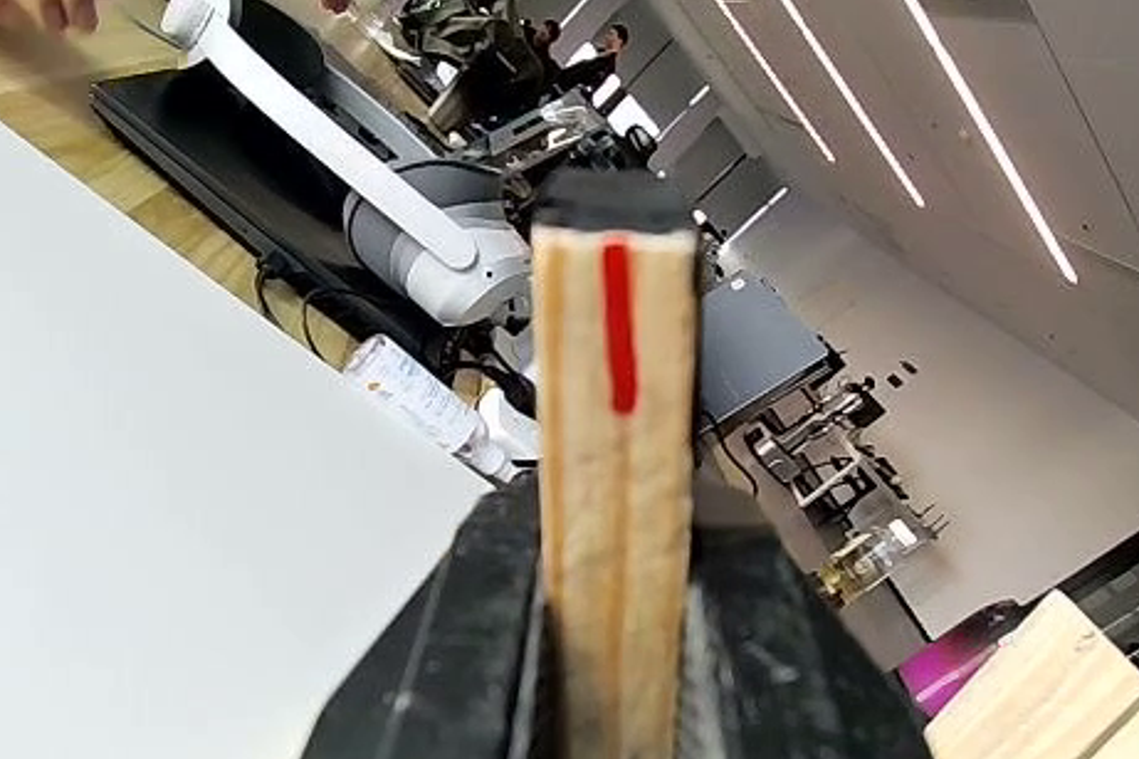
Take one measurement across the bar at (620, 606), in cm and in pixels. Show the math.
True span: about 1.3 cm
Edges: (548, 608), (686, 605)
Apparent span = sqrt((686 - 548)^2 + (608 - 605)^2) = 138 px
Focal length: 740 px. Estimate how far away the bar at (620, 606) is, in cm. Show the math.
Distance = focal length * true span / apparent span = 740 * 1.3 / 138 = 7.0 cm
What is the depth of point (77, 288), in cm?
32.9
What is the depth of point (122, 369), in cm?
31.6
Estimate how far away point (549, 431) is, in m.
0.064
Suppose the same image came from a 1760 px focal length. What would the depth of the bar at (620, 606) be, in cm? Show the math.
Distance = focal length * true span / apparent span = 1760 * 1.3 / 138 = 16.6 cm
